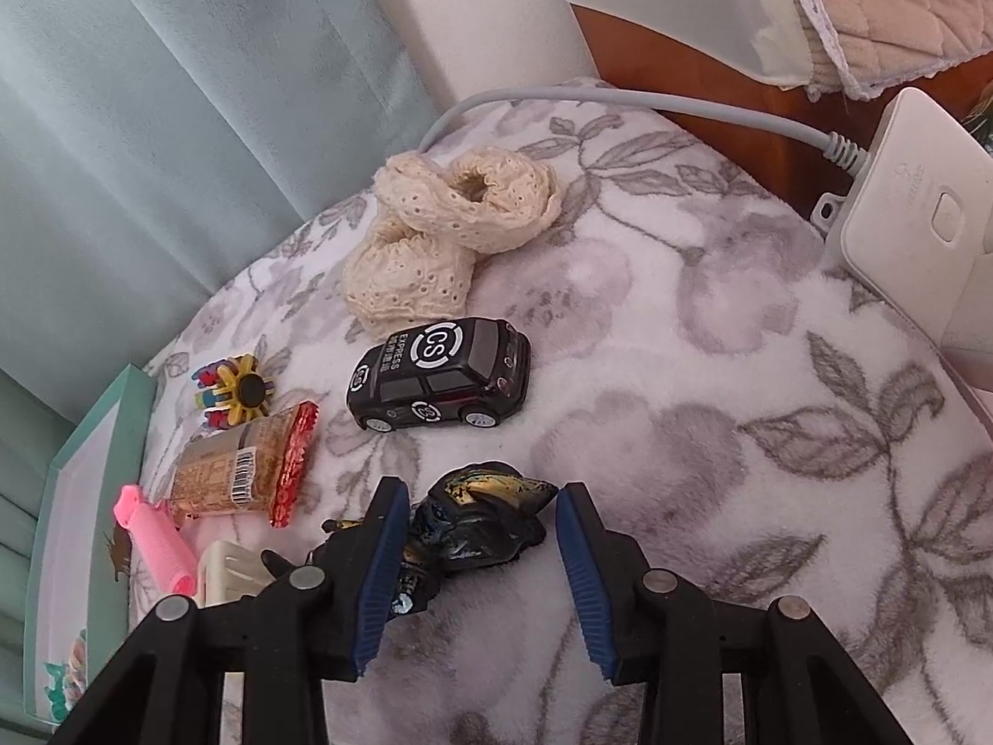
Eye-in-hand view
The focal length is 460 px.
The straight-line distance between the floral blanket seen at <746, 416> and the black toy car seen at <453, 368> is 8.6cm.
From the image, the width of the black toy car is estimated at 3.2cm.
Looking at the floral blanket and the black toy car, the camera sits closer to the floral blanket.
